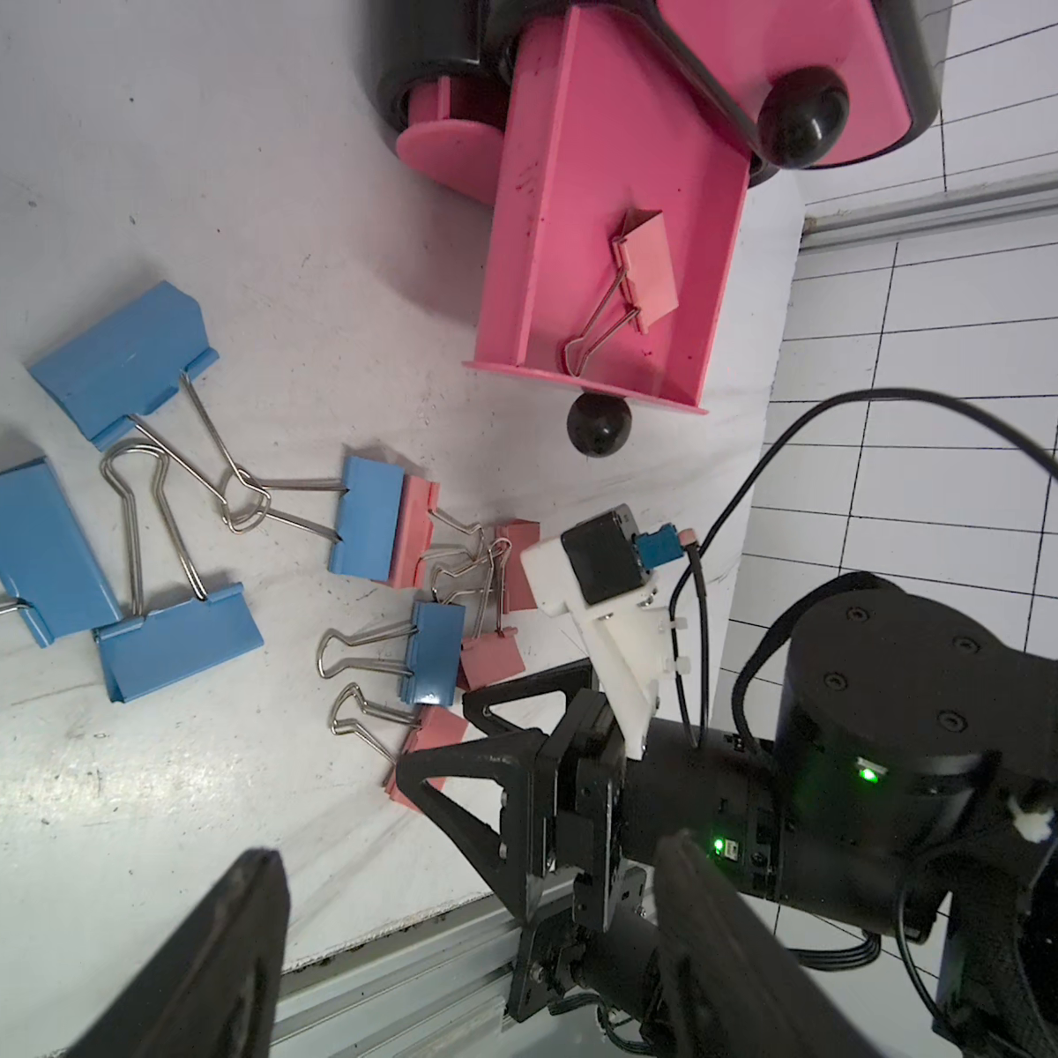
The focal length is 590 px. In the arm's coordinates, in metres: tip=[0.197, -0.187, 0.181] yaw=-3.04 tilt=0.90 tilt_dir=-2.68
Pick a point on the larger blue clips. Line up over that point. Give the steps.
Larger blue clips: pixel (37, 558)
Spot straight below the gripper: (84, 632)
Error right in the image ≈ -0.011 m
Error up in the image ≈ 0.026 m
Image right, in the arm's axes = (cos(yaw), sin(yaw)) = (cos(-3.04), sin(-3.04)) = (-0.995, -0.101)
Image up, in the arm's axes = (-sin(yaw), cos(yaw)) = (0.101, -0.995)
Move = error right × image right + error up × image up = -0.011 × (-0.995, -0.101) + 0.026 × (0.101, -0.995) = (0.014, -0.025) m
Goal = tip + move = (0.197, -0.187) + (0.014, -0.025) = (0.211, -0.212) m
Distance to move = √(0.014² + (-0.025)²) = 0.029 m
Lined up to begin with (within 0.02 m)? 0.029 ≥ 0.02, so no
